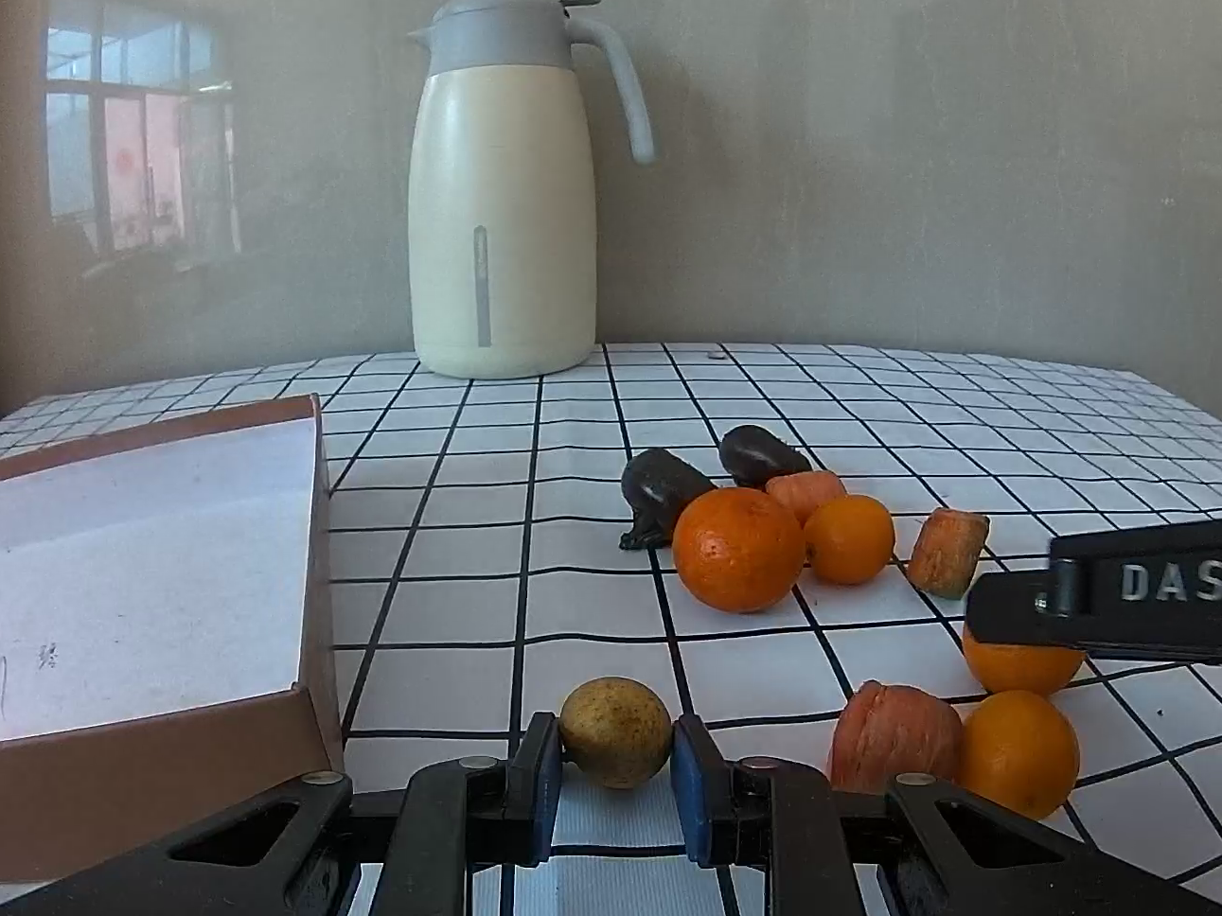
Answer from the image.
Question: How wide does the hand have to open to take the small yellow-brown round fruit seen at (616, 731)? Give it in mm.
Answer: 24 mm.

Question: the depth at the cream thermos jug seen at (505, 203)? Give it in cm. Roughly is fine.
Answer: 40 cm.

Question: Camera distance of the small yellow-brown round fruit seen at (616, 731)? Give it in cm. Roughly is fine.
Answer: 14 cm.

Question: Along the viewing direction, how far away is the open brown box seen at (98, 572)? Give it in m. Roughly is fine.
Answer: 0.24 m.

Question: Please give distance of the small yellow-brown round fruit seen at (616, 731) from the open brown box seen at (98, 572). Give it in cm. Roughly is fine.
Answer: 24 cm.

